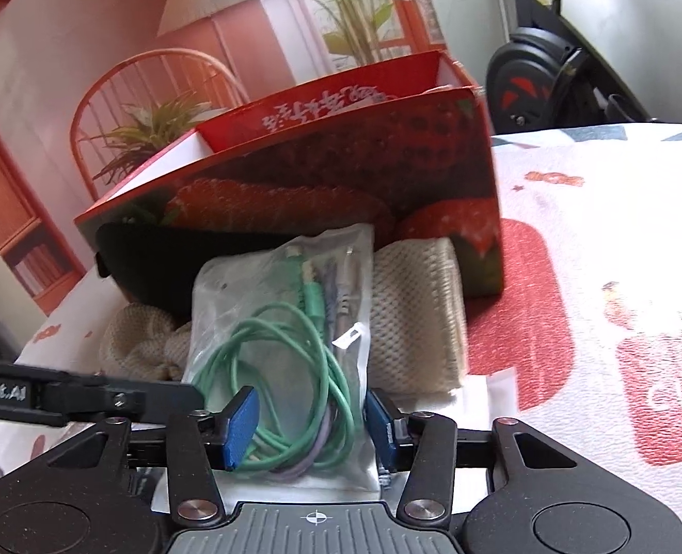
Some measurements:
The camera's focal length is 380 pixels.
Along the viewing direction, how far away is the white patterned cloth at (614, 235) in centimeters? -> 23.8
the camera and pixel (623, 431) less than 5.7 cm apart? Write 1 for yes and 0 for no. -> 0
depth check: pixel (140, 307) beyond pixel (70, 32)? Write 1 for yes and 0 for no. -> 0
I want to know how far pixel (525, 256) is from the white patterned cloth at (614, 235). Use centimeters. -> 8.0
